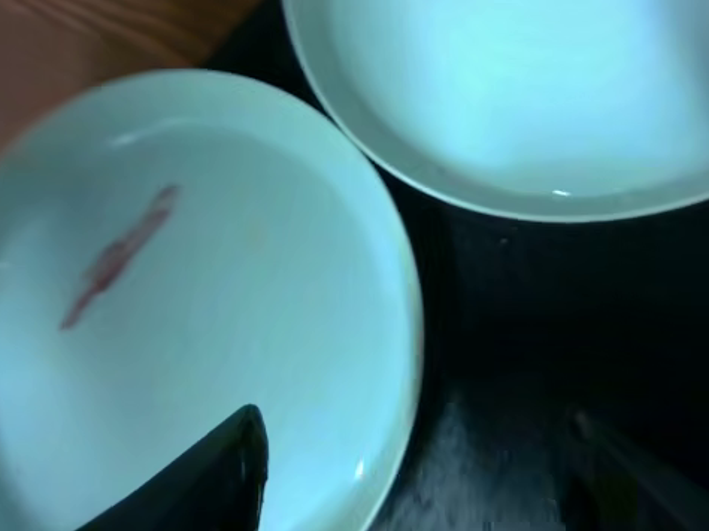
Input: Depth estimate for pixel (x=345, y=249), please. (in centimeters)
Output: It's about 15.7 cm away.
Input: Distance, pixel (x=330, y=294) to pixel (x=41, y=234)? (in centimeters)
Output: It's about 12.6 cm.
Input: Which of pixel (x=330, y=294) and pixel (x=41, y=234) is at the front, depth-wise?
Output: Going with pixel (x=330, y=294).
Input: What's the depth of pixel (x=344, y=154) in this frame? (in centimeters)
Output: Approximately 15.4 cm.
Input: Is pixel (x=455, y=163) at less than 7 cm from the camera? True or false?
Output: False.
